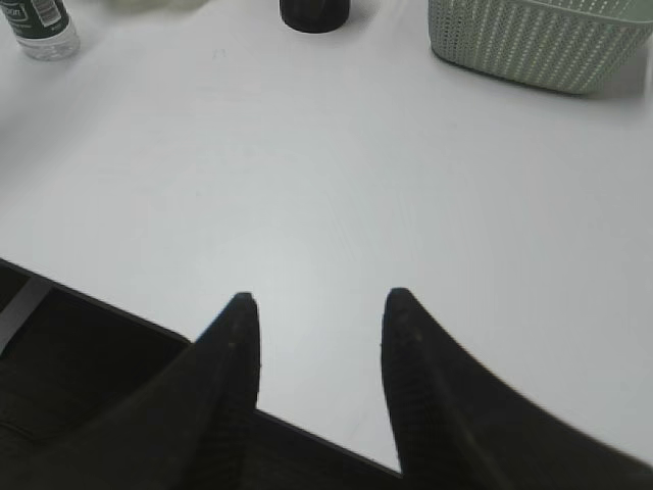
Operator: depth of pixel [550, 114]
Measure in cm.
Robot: 44.5cm
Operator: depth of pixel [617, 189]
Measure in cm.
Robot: 39.8cm
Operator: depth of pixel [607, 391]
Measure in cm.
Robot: 31.2cm
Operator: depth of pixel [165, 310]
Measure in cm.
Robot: 34.0cm
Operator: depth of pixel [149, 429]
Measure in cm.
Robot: 6.6cm
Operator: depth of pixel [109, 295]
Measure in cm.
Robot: 34.7cm
